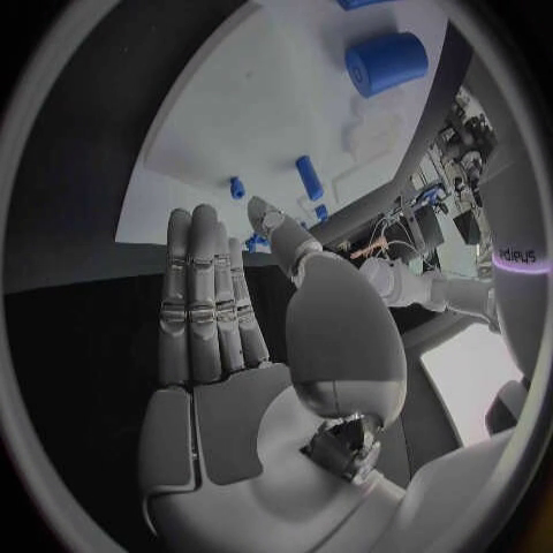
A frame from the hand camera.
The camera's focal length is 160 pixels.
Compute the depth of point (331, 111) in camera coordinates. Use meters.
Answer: I'd estimate 0.103 meters.
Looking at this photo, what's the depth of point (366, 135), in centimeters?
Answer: Maybe 14.0 centimeters.
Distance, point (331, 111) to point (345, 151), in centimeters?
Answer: roughly 7.0 centimeters
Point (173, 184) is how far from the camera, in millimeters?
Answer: Maybe 108 millimeters.
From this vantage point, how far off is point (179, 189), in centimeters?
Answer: Somewhere near 11.6 centimeters.
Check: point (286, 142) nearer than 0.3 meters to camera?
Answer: yep
